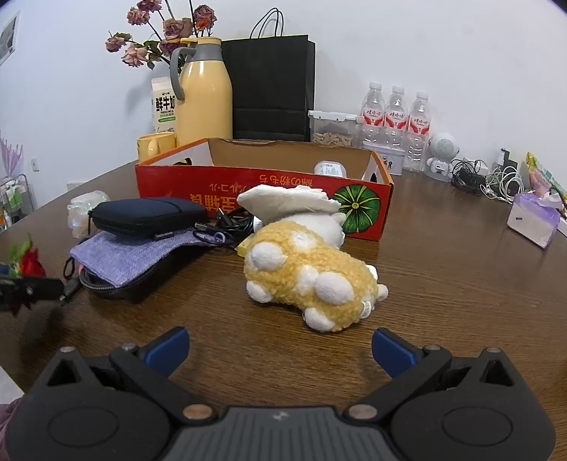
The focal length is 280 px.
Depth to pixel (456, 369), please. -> It's roughly 71 millimetres from the lens.
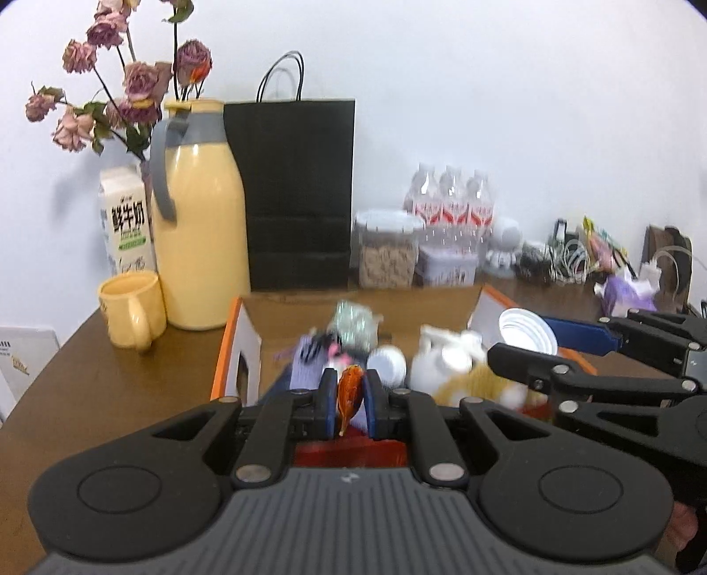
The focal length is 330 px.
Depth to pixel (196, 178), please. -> It's roughly 360 millimetres from the lens.
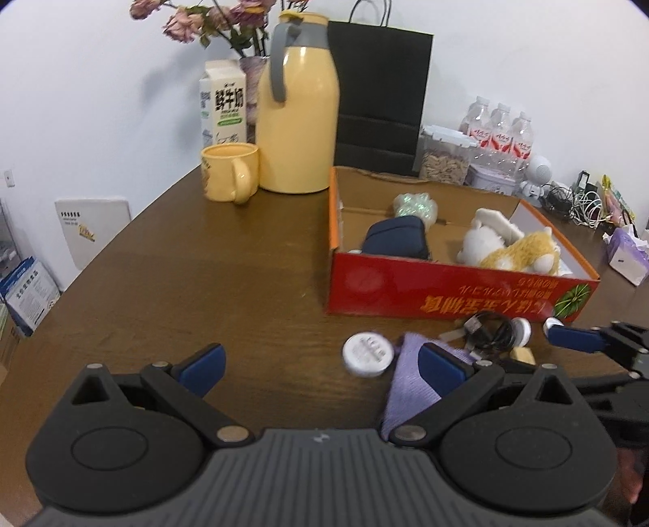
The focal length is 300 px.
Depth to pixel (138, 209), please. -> It's roughly 829 millimetres from the lens.
